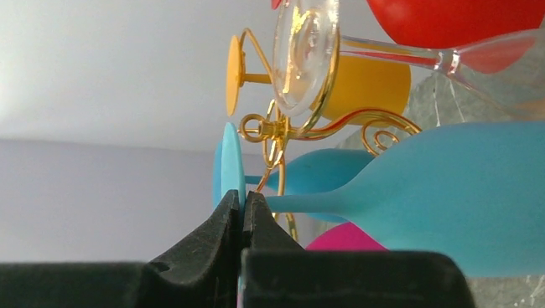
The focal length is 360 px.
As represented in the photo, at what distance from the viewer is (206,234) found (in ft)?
0.318

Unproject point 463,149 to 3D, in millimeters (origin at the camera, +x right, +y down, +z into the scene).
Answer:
(84, -2, 161)

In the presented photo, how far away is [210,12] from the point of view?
0.483m

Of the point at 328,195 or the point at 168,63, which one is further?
the point at 168,63

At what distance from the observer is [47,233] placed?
0.825 meters

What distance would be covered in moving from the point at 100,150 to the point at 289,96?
2.857 feet

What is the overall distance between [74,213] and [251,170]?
0.460 m

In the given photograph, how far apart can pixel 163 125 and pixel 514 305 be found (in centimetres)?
70.8

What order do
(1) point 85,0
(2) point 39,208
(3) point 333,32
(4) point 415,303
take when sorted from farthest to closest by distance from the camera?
(2) point 39,208 → (1) point 85,0 → (3) point 333,32 → (4) point 415,303

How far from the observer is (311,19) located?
168 millimetres

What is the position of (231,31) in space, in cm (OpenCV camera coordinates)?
(-5.9, -17.7, 52.1)

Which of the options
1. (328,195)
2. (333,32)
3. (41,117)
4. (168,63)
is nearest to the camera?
(333,32)

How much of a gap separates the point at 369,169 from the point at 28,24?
555 mm

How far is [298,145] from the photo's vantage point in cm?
93.8

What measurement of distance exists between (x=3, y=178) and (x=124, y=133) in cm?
30.4

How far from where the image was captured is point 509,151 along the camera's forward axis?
0.160 meters

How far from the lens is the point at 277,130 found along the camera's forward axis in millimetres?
266

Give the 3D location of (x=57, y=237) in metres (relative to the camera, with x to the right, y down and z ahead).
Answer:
(-0.504, 0.195, 0.830)

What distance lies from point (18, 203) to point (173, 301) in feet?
3.228

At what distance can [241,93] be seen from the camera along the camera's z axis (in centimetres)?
70.1

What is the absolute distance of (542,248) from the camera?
156 mm

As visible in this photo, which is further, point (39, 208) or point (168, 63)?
point (39, 208)

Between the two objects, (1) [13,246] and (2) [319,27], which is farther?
(1) [13,246]
